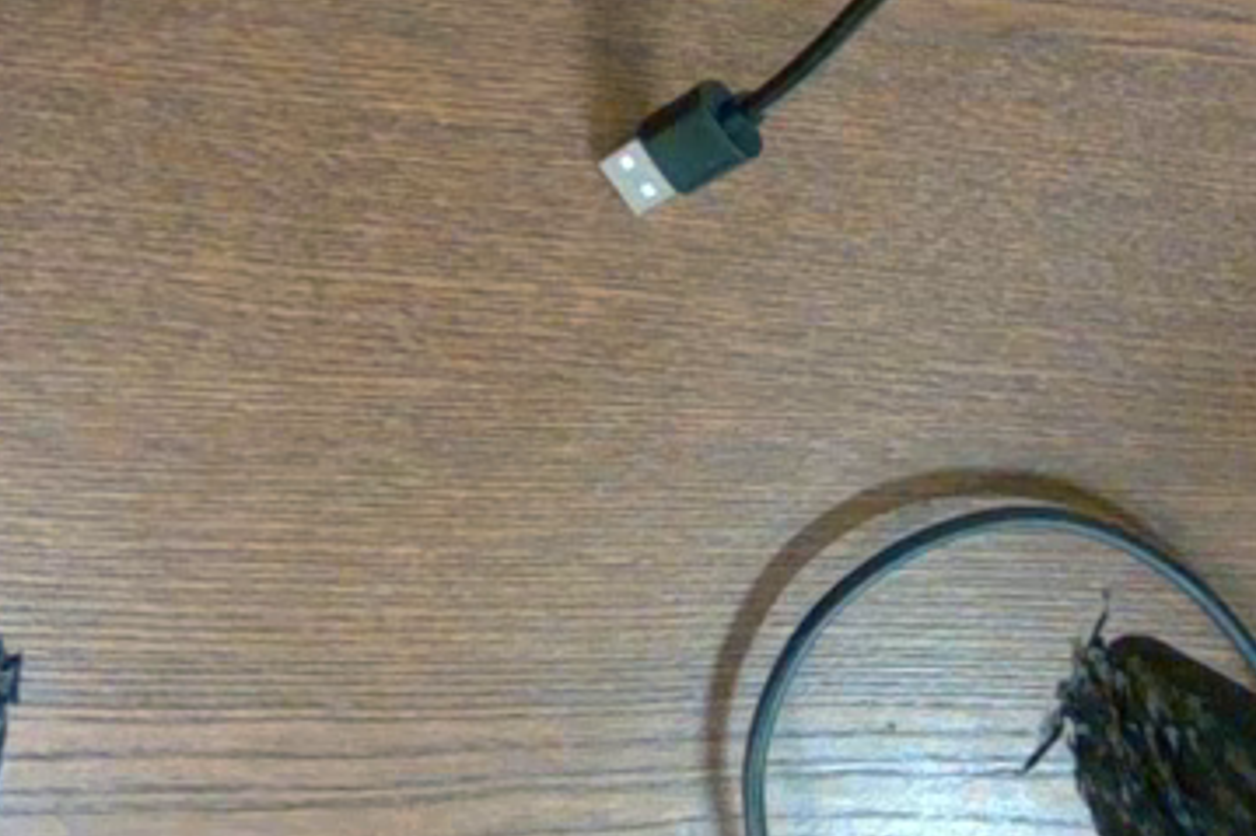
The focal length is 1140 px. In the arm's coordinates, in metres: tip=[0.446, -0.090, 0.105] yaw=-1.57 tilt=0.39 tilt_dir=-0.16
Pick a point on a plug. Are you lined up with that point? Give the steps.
Plug: pixel (690, 141)
Going straight down, the gripper lands at: (517, 429)
Error right in the image: about 0.028 m
Error up in the image: about 0.051 m
Image right, in the arm's axes = (cos(yaw), sin(yaw)) = (cos(-1.57), sin(-1.57)) = (0.001, -1.000)
Image up, in the arm's axes = (-sin(yaw), cos(yaw)) = (1.000, 0.001)
Move = error right * image right + error up * image up = 0.028 * (0.001, -1.000) + 0.051 * (1.000, 0.001) = (0.051, -0.028) m
Target = tip + move = (0.446, -0.090) + (0.051, -0.028) = (0.497, -0.118) m
Length of the move = sqrt(0.051^2 + (-0.028)^2) = 0.058 m
Lined up (within 0.02 m)? 0.058 >= 0.02, so no
